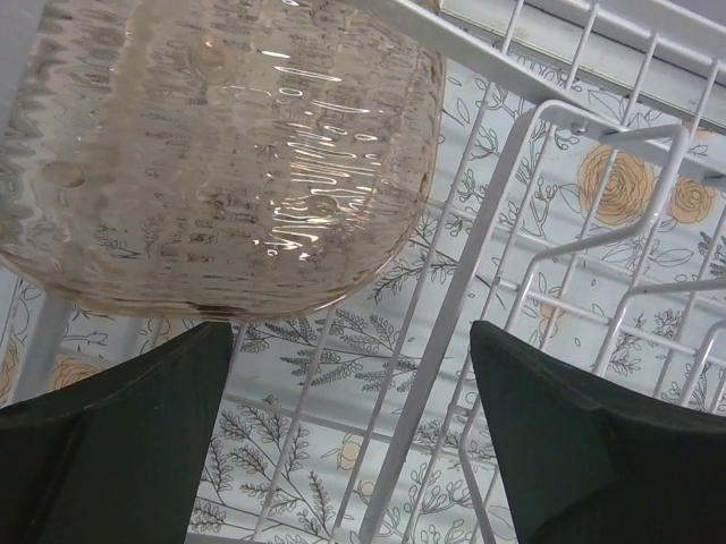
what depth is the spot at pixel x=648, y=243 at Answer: Roughly 20.7 centimeters.
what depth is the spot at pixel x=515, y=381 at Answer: Roughly 11.0 centimeters.
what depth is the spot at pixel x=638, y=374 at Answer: Roughly 21.8 centimeters.
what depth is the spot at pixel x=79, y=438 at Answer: Roughly 6.9 centimeters.
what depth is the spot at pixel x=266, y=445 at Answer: Roughly 19.5 centimeters.
